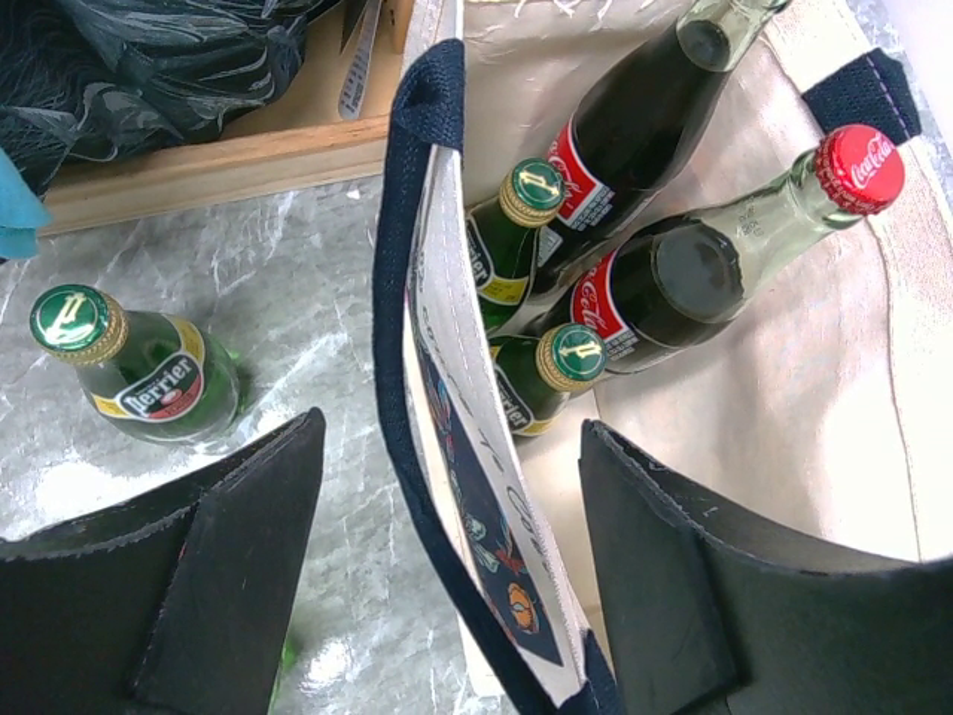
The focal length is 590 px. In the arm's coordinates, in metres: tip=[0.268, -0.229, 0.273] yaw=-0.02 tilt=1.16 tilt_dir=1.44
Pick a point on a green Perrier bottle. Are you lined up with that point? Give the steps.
Green Perrier bottle: pixel (544, 368)
Going straight down, the gripper lands at: (389, 468)
Error right in the image ~ 0.055 m
Error up in the image ~ 0.039 m
Image right, in the arm's axes = (cos(yaw), sin(yaw)) = (cos(-0.02), sin(-0.02)) = (1.000, -0.020)
Image up, in the arm's axes = (-sin(yaw), cos(yaw)) = (0.020, 1.000)
Move = error right * image right + error up * image up = 0.055 * (1.000, -0.020) + 0.039 * (0.020, 1.000) = (0.056, 0.038) m
New position = tip + move = (0.268, -0.229) + (0.056, 0.038) = (0.324, -0.191) m
Distance to move = sqrt(0.056**2 + 0.038**2) = 0.068 m
Lined up (within 0.02 m)? 0.068 >= 0.02, so no
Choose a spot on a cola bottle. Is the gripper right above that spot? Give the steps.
Cola bottle: pixel (633, 133)
Going straight down, the gripper lands at: (389, 468)
Error right in the image ~ 0.091 m
Error up in the image ~ 0.145 m
Image right, in the arm's axes = (cos(yaw), sin(yaw)) = (cos(-0.02), sin(-0.02)) = (1.000, -0.020)
Image up, in the arm's axes = (-sin(yaw), cos(yaw)) = (0.020, 1.000)
Move = error right * image right + error up * image up = 0.091 * (1.000, -0.020) + 0.145 * (0.020, 1.000) = (0.094, 0.143) m
New position = tip + move = (0.268, -0.229) + (0.094, 0.143) = (0.362, -0.086) m
Distance to move = sqrt(0.094**2 + 0.143**2) = 0.171 m
Lined up (within 0.02 m)? 0.171 >= 0.02, so no
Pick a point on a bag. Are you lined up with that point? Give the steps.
Bag: pixel (776, 393)
Going straight down, the gripper lands at: (389, 468)
Error right in the image ~ 0.181 m
Error up in the image ~ 0.039 m
Image right, in the arm's axes = (cos(yaw), sin(yaw)) = (cos(-0.02), sin(-0.02)) = (1.000, -0.020)
Image up, in the arm's axes = (-sin(yaw), cos(yaw)) = (0.020, 1.000)
Move = error right * image right + error up * image up = 0.181 * (1.000, -0.020) + 0.039 * (0.020, 1.000) = (0.182, 0.035) m
New position = tip + move = (0.268, -0.229) + (0.182, 0.035) = (0.450, -0.194) m
Distance to move = sqrt(0.182**2 + 0.035**2) = 0.185 m
Lined up (within 0.02 m)? 0.185 >= 0.02, so no
